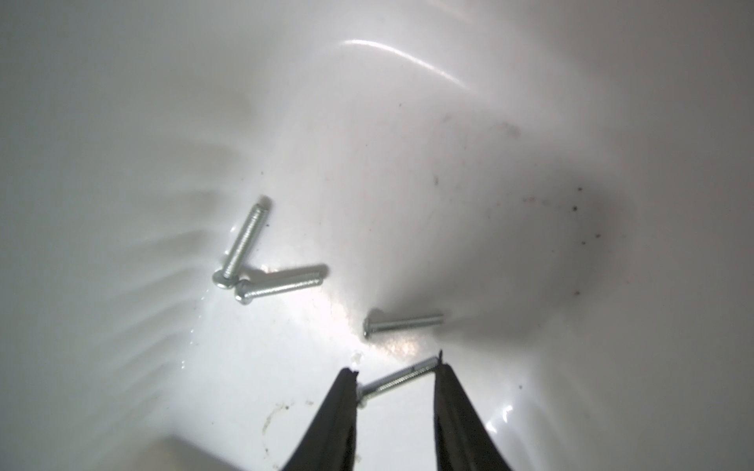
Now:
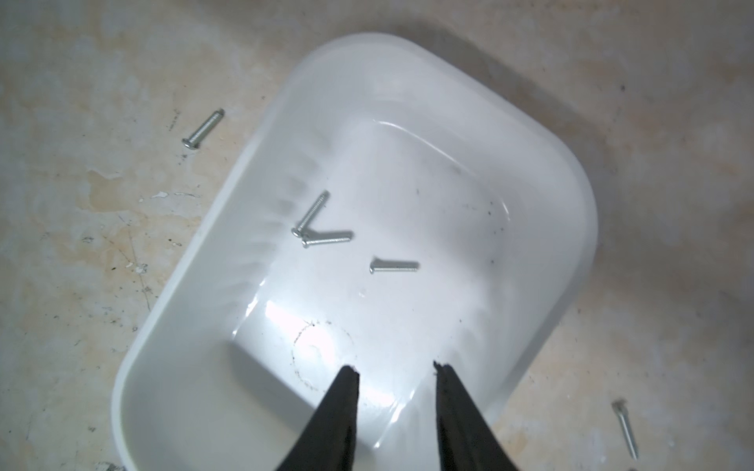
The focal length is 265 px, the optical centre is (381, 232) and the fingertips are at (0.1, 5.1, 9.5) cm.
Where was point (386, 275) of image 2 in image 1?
[393, 334]
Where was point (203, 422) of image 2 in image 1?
out of view
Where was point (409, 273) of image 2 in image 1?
[431, 327]
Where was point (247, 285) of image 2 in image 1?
[166, 367]
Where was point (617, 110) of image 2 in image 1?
out of view
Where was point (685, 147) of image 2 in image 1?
out of view
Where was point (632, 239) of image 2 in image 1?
out of view
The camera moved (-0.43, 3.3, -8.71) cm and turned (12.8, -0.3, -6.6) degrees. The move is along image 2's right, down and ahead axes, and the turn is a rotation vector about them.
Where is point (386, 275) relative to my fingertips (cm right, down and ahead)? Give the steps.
Same point in image 1: (393, 334)
Lens distortion: small
Without the rotation = (393, 334) rotated by (-12.8, 0.3, 6.6) degrees = (379, 411)
Shift in y = 411 - 275 = 136 px
Pixels from centre = 411 - 232 = 179 px
Depth = (focal length * move down - pixels from centre * move ahead) / shift = (265 * 3.3 - 179 * (-8.71)) / 136 = (874.5 - (-1559.09)) / 136 = 2433.59 / 136 = 17.9 cm
Right of the camera ≈ 0.4 cm
Down from the camera ≈ 2.7 cm
From the fingertips = (right, down, depth) - fingertips = (0.4, 2.7, 17.9) - (0.1, 5.1, 9.5) = (0.3, -2.4, 8.4) cm
Between the fingers? no
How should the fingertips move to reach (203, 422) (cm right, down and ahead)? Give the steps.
Same point in image 1: out of view, so can't triangulate
Depth by eye ≈ 15.7 cm
Right of the camera ≈ -10.6 cm
Down from the camera ≈ 10.6 cm
From the fingertips = (right, down, depth) - fingertips = (-10.6, 10.6, 15.7) - (0.1, 5.1, 9.5) = (-10.7, 5.5, 6.2) cm
Between the fingers? no
